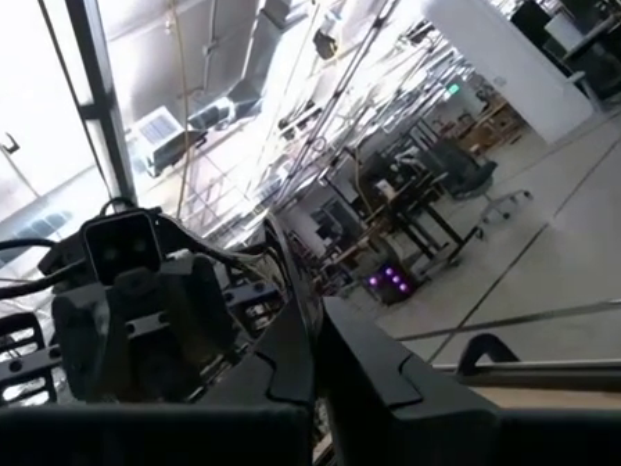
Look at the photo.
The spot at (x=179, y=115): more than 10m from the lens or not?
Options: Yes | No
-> No
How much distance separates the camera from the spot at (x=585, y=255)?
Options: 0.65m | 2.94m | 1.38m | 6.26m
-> 2.94m
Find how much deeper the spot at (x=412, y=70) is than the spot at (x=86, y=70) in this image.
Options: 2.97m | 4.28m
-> 2.97m
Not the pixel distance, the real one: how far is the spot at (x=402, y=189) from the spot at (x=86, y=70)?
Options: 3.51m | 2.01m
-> 3.51m
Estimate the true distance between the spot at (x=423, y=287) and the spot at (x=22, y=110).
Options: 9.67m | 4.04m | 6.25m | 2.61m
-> 4.04m
